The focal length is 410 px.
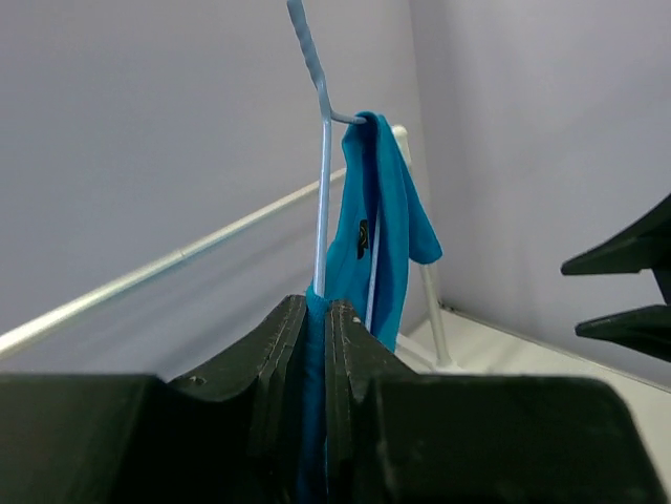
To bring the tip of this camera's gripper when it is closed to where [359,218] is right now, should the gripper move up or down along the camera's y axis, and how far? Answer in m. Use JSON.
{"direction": "up", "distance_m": 0.035}

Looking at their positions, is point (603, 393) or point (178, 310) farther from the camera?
point (178, 310)

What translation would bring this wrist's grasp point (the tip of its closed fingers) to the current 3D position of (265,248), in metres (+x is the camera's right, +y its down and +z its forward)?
(-0.117, -0.036, 0.616)

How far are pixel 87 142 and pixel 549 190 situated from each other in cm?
80.3

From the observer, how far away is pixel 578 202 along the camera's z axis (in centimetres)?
77.7

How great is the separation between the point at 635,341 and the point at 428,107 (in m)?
0.723

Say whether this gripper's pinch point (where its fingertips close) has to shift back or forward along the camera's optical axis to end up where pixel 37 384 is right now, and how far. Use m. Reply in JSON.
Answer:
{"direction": "back", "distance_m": 0.116}

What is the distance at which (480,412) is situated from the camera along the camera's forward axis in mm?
32

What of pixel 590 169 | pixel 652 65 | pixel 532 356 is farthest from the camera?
pixel 532 356

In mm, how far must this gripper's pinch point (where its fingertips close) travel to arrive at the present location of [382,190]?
72

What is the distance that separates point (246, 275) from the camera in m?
0.752

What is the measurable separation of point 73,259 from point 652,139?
89.1cm

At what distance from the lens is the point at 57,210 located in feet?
1.747

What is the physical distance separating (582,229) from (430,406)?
888 mm

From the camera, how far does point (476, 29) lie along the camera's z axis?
772 millimetres

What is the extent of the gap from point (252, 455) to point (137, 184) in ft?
1.986

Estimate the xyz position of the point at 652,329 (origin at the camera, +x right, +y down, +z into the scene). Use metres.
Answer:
(0.252, 0.055, 0.317)

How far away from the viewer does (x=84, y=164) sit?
0.541 metres

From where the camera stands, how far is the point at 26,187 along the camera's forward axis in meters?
0.508

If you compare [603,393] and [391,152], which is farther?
[391,152]

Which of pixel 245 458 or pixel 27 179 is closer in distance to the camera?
pixel 245 458

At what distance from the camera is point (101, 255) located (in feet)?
1.890

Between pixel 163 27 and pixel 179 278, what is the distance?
37.0cm

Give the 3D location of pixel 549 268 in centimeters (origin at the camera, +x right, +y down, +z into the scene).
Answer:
(47.4, 2.1, 88.3)

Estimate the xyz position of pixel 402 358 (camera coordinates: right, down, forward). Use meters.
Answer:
(0.171, 0.242, 0.993)

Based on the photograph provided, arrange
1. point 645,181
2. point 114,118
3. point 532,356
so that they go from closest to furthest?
point 114,118
point 645,181
point 532,356

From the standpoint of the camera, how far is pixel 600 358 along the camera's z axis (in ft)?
2.865
